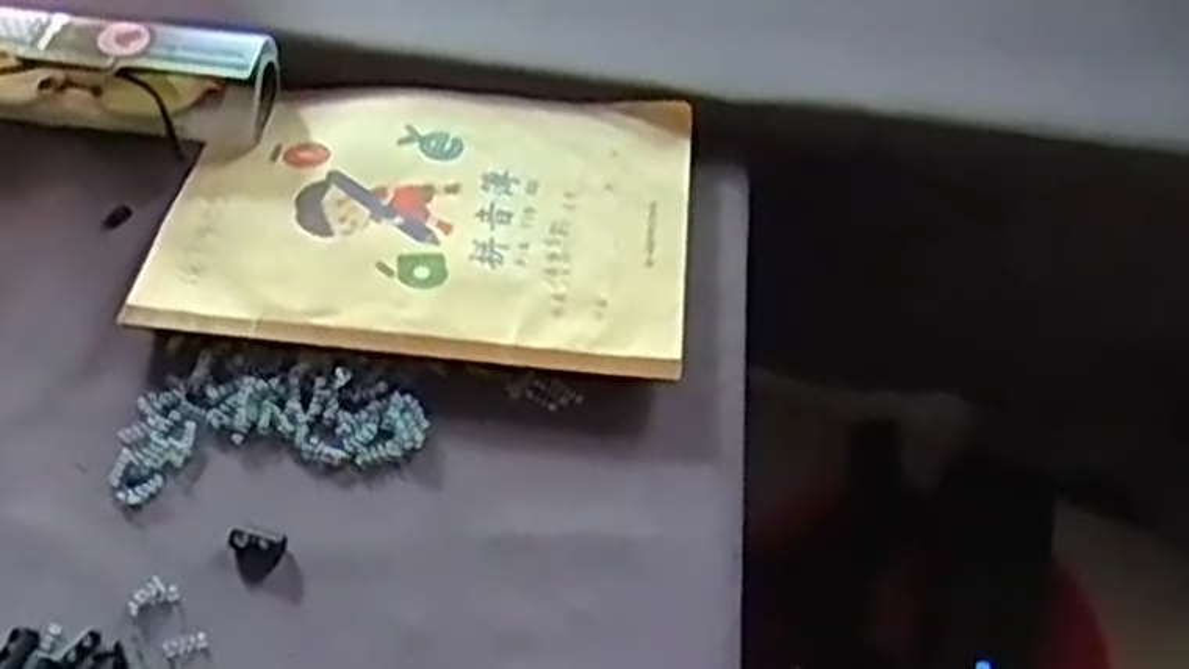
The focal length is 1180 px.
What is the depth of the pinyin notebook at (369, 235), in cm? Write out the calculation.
Edge pixels: (155, 235), (688, 260)
True size: about 21.4 cm
Size in pixels = sqrt((688 - 155)^2 + (260 - 235)^2) = 534 px
Depth = focal length * true size / size in pixels = 1180 * 21.4 / 534 = 47.3 cm
